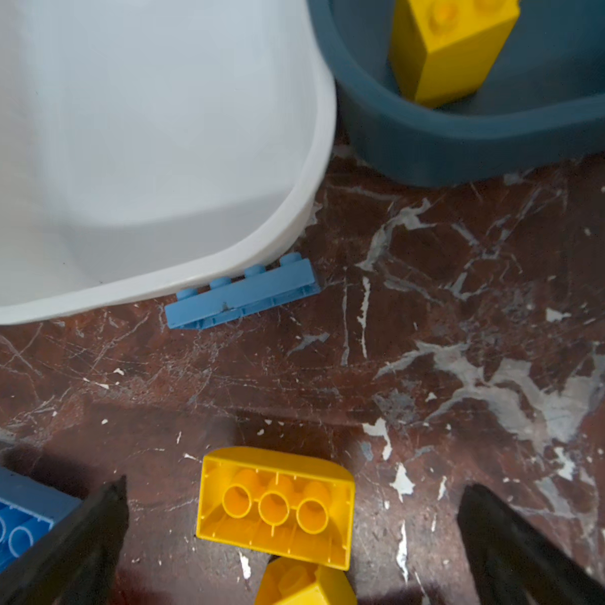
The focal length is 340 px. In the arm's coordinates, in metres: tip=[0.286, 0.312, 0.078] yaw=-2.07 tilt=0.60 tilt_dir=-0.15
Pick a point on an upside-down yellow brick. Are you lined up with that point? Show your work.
Upside-down yellow brick: at (275, 505)
Where the gripper would land if it went straight down: (317, 432)
Gap right in the image ≈ -0.016 m
Gap up in the image ≈ -0.025 m
Image right, in the arm's axes = (cos(yaw), sin(yaw)) = (cos(-2.07), sin(-2.07)) = (-0.479, -0.878)
Image up, in the arm's axes = (-sin(yaw), cos(yaw)) = (0.878, -0.479)
Move = gap right × image right + gap up × image up = -0.016 × (-0.479, -0.878) + (-0.025) × (0.878, -0.479) = (-0.014, 0.026) m
Goal = tip + move = (0.286, 0.312) + (-0.014, 0.026) = (0.272, 0.338) m
Length of the move = √((-0.014)² + 0.026²) = 0.030 m
Lined up (within 0.02 m)? 0.030 ≥ 0.02, so no
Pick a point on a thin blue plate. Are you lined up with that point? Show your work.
Thin blue plate: at (243, 293)
Where the gripper would land if it went straight down: (317, 432)
Gap right in the image ≈ -0.025 m
Gap up in the image ≈ 0.059 m
Image right, in the arm's axes = (cos(yaw), sin(yaw)) = (cos(-2.07), sin(-2.07)) = (-0.479, -0.878)
Image up, in the arm's axes = (-sin(yaw), cos(yaw)) = (0.878, -0.479)
Move = gap right × image right + gap up × image up = -0.025 × (-0.479, -0.878) + 0.059 × (0.878, -0.479) = (0.064, -0.006) m
Goal = tip + move = (0.286, 0.312) + (0.064, -0.006) = (0.350, 0.306) m
Length of the move = √(0.064² + (-0.006)²) = 0.064 m
Lined up (within 0.02 m)? 0.064 ≥ 0.02, so no
